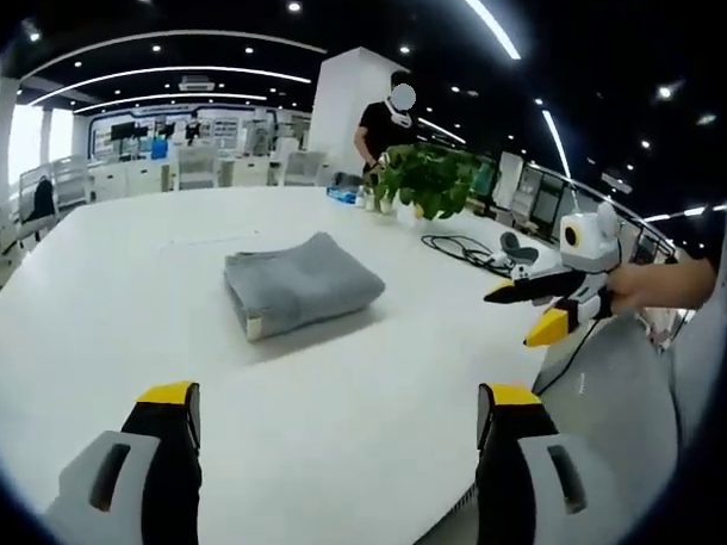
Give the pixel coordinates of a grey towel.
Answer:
(300,283)

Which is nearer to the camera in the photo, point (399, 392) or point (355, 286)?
point (399, 392)

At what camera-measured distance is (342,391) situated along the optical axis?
23.1 cm

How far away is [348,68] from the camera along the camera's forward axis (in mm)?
2752

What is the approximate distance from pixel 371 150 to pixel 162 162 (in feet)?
7.30

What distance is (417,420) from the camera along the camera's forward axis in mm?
214

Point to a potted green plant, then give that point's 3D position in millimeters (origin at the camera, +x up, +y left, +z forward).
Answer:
[429,179], at (287, -207, 728)

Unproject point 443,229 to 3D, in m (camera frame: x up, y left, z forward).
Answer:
(0.166, -0.314, 0.941)

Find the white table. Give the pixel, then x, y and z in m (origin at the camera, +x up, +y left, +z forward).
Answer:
(134,256), at (0.030, 0.439, 0.334)

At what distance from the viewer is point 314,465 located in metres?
0.15

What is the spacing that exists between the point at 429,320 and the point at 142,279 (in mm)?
469

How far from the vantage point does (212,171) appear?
7.156 feet

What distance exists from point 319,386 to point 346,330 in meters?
0.10

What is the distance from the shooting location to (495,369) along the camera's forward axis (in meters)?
0.30

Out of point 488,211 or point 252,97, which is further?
point 252,97

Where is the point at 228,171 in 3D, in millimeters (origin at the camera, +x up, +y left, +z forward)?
(1107, 1459, 2303)

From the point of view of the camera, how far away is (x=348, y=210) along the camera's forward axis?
2.946 ft

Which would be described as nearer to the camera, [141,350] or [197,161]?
[141,350]

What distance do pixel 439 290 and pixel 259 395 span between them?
0.38 m

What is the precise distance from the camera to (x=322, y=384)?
23.4cm
